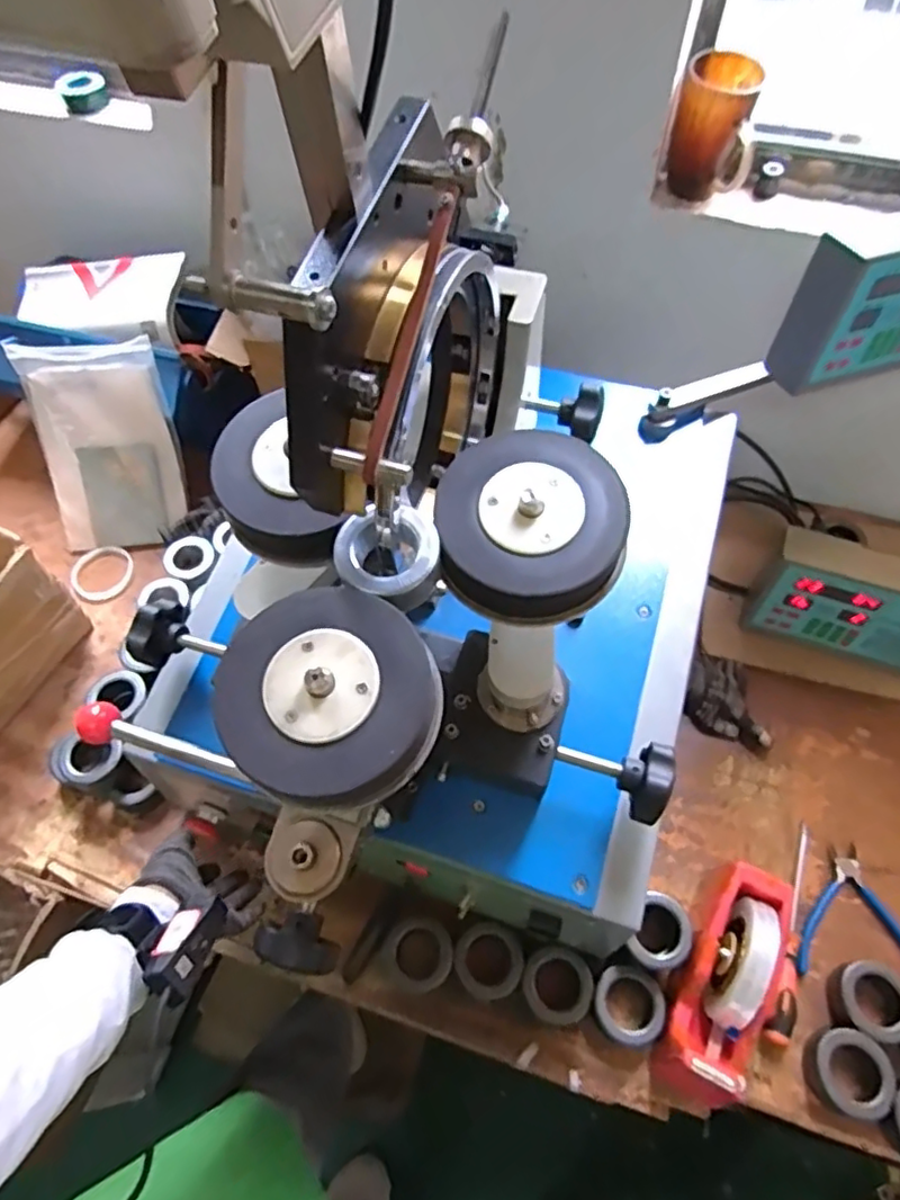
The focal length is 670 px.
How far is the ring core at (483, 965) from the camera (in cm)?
69.7
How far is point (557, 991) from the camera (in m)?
0.662
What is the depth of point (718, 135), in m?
0.721
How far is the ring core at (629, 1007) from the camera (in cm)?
67.0
